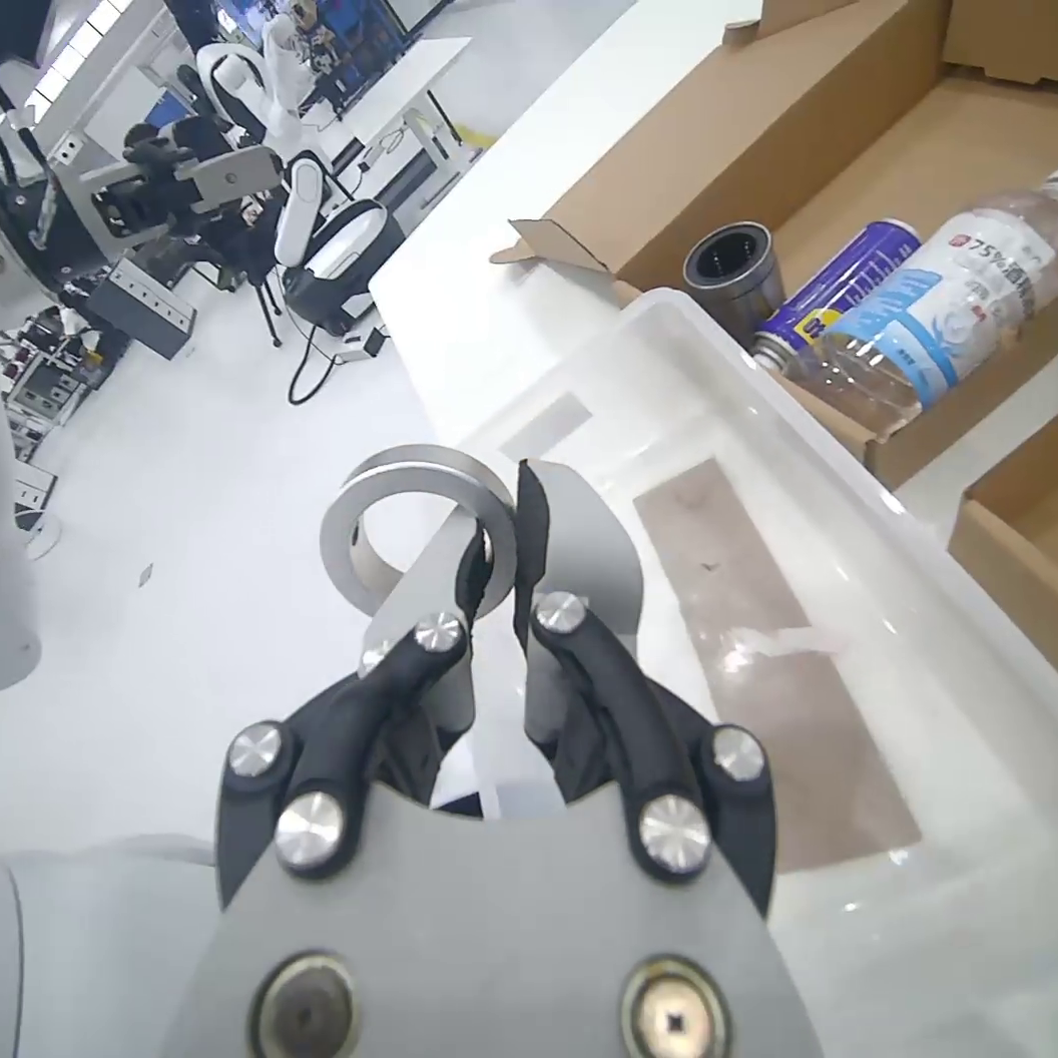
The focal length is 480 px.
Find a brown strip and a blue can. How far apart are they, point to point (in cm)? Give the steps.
Brown strip: at (840, 806), depth ~ 20.2 cm
Blue can: at (885, 243), depth ~ 25.1 cm
Gap across the image ~ 28.3 cm
Depth gap = 25.1 - 20.2 = 4.9 cm
Distance = sqrt(gap across the image**2 + depth gap**2) = sqrt(28.3**2 + 4.9**2) = 28.7 cm
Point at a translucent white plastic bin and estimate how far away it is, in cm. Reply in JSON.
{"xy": [666, 395], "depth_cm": 32.9}
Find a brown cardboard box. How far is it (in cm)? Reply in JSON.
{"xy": [827, 119], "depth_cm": 31.4}
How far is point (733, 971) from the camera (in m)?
0.05
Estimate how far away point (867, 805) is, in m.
0.20
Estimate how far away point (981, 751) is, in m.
0.18
